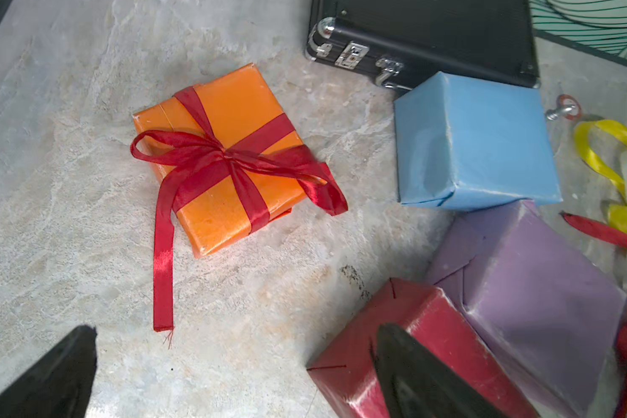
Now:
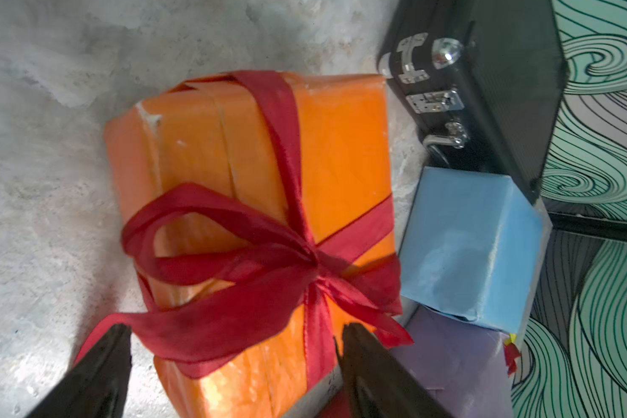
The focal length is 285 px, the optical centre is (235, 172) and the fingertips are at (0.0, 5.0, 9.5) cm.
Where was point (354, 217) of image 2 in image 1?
[254, 130]
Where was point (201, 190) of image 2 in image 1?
[152, 130]
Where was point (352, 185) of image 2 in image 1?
[247, 115]
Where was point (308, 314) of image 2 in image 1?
[233, 179]
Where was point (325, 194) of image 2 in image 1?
[228, 122]
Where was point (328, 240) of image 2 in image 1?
[237, 142]
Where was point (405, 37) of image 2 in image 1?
[310, 32]
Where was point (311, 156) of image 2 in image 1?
[213, 109]
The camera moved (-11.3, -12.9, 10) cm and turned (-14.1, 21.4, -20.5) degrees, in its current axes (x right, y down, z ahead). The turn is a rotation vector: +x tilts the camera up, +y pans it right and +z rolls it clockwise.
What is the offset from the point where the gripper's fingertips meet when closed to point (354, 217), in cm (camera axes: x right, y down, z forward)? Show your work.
Same point in image 1: (254, 130)
Lens distortion: small
With the camera's turn undone = (254, 130) rotated by (14.1, -21.4, 20.5) degrees = (173, 42)
Parallax in x = 173 - 354 = -181 px
Pixels from centre = 173 - 235 = -62 px
Depth = (focal length × move right - pixels from centre × move ahead) / parallax = (285 × (-11.3) - (-62) × 10) / (-181) = (-3220.5 - (-620)) / (-181) = -2600.5 / (-181) = 14.4 cm
Right of the camera = (x - centre x) × depth / focal length = (354 - 235) × 14.4 / 285 = 6.0 cm
Down from the camera = (y - centre y) × depth / focal length = (217 - 172) × 14.4 / 285 = 2.3 cm
From the fingertips = (right, down, depth) - fingertips = (6.0, 2.3, 14.4) - (0.0, 5.0, 9.5) = (6.0, -2.7, 4.9) cm
Between the fingers? no
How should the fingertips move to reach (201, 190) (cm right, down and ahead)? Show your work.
Same point in image 1: (152, 130)
Lens distortion: small
With the camera's turn undone = (152, 130) rotated by (14.1, -21.4, 20.5) degrees = (45, -21)
Parallax in y = -21 - 190 = -211 px
Pixels from centre = -21 - 172 = -193 px
Depth = (focal length × move down - pixels from centre × move ahead) / parallax = (285 × (-12.9) - (-193) × 10) / (-211) = (-3676.5 - (-1930)) / (-211) = -1746.5 / (-211) = 8.3 cm
Right of the camera = (x - centre x) × depth / focal length = (201 - 235) × 8.3 / 285 = -1.0 cm
Down from the camera = (y - centre y) × depth / focal length = (190 - 172) × 8.3 / 285 = 0.5 cm
From the fingertips = (right, down, depth) - fingertips = (-1.0, 0.5, 8.3) - (0.0, 5.0, 9.5) = (-1.0, -4.5, -1.2) cm
Between the fingers? no
